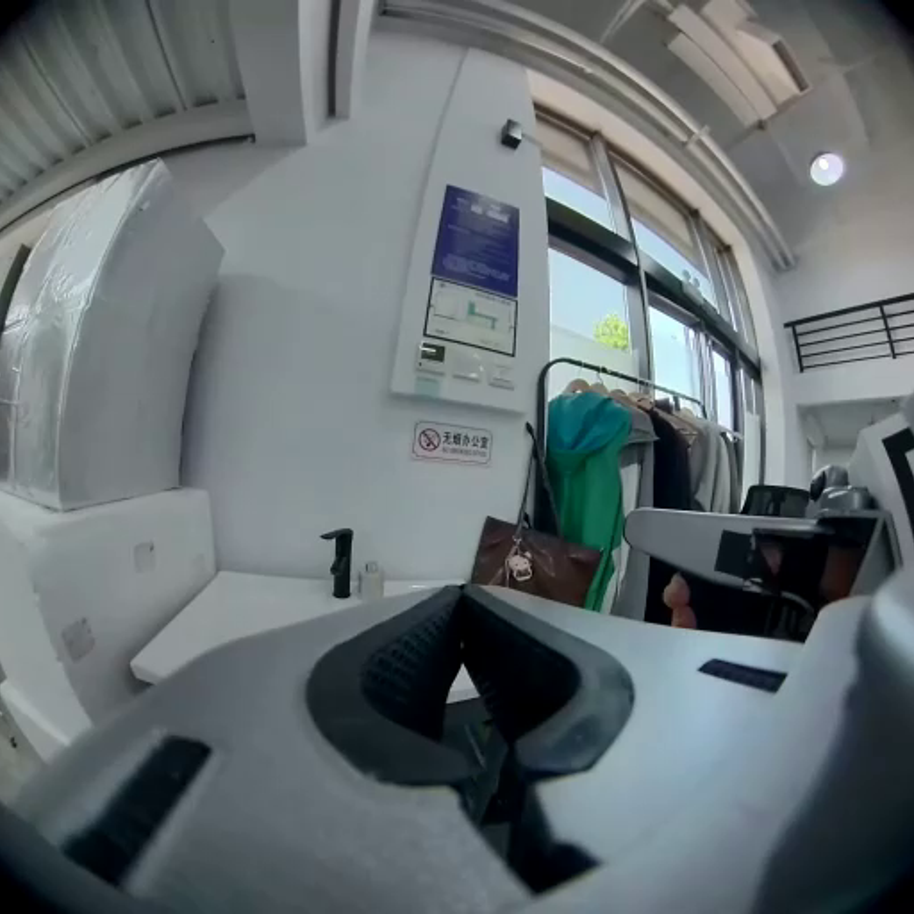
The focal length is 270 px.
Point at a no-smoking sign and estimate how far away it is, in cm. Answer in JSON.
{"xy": [443, 443], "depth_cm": 80.7}
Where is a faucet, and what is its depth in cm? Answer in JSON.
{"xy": [343, 538], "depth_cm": 61.9}
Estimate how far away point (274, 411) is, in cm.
65.7
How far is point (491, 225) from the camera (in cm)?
81.9
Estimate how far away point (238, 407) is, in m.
0.623
